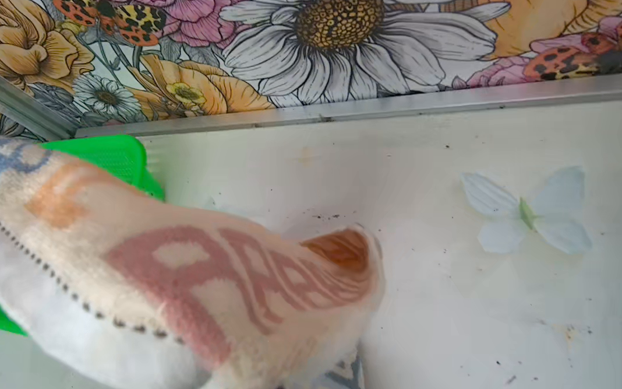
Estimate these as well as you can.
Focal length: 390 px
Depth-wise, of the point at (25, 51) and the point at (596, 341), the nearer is the point at (596, 341).
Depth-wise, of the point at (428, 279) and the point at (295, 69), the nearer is the point at (428, 279).
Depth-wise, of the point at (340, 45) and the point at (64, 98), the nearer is the point at (340, 45).
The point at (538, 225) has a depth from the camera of 42 centimeters.
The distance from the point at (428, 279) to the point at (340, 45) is 26 centimeters.
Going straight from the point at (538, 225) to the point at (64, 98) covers 75 centimeters.
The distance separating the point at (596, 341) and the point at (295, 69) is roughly 40 centimeters.
